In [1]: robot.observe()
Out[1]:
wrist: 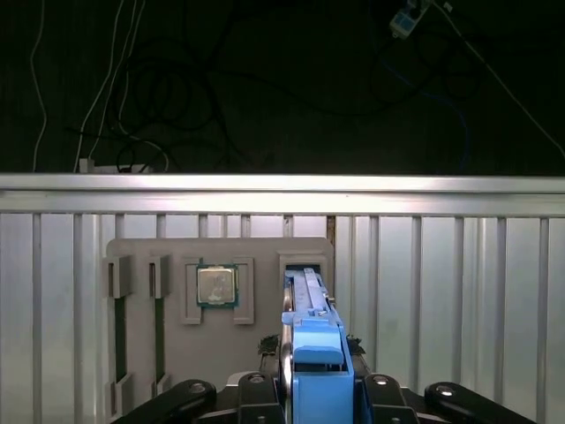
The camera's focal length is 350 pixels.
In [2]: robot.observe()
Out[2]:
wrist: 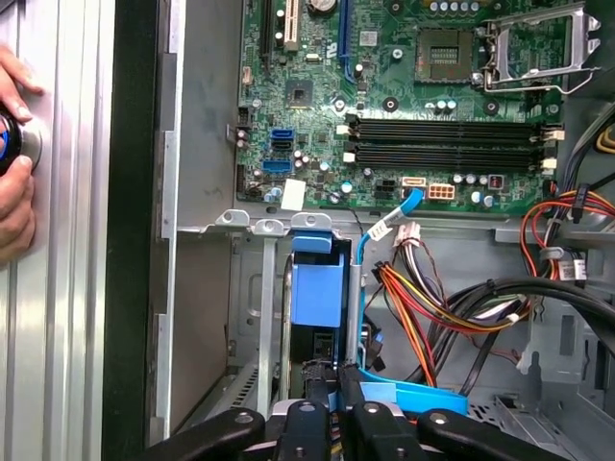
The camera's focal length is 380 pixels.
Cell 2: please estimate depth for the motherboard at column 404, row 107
From where the picture was taken, the motherboard at column 404, row 107 is about 29.6 centimeters away.

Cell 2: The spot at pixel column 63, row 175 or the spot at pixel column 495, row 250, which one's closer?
The spot at pixel column 495, row 250 and the spot at pixel column 63, row 175 differ in depth, and the closer of them is the spot at pixel column 495, row 250.

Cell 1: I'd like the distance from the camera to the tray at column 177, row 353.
The photo places the tray at column 177, row 353 at a depth of 32.0 centimeters.

